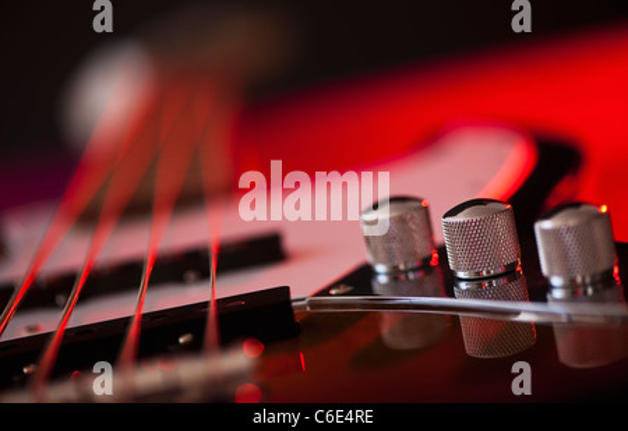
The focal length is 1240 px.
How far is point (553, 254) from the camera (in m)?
0.286
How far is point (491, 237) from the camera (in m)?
0.301
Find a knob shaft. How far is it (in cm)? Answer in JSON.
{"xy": [575, 244], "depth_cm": 28.4}
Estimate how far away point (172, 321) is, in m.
0.298
